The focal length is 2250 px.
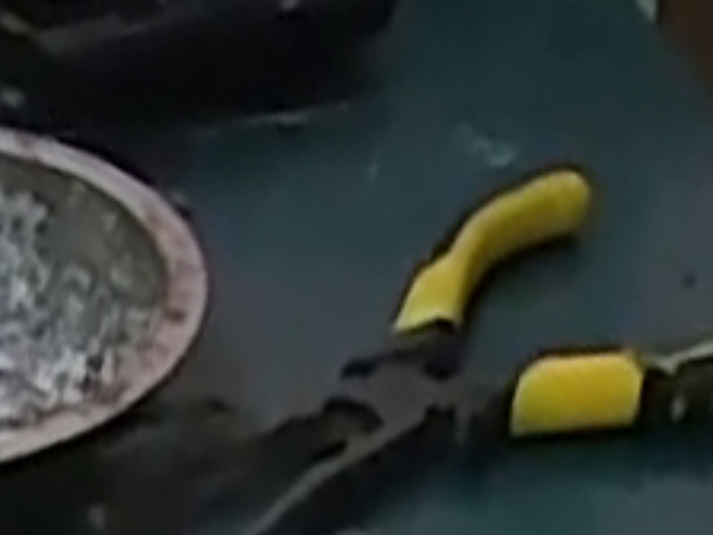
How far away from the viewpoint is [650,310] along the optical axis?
1.660ft

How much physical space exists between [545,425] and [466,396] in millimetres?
18

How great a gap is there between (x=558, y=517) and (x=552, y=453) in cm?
1.5

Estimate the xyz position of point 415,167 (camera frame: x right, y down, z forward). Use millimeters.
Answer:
(14, -23, 529)

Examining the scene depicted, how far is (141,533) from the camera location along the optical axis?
427 millimetres

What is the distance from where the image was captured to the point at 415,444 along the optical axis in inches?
17.18

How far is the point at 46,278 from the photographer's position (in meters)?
0.459

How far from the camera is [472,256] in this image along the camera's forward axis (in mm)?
473

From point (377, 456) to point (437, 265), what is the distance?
0.170 feet

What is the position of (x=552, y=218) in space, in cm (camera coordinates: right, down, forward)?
(4.2, -1.1, 48.8)

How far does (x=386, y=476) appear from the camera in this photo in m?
0.431

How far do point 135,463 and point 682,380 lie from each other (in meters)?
0.108

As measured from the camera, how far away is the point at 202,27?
1.869ft

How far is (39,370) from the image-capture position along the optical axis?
0.452m

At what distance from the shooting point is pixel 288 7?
582 mm

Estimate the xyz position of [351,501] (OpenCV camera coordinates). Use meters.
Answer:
(-0.001, 0.044, 0.424)

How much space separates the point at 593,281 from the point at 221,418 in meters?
0.101

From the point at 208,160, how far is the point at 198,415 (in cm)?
10.0
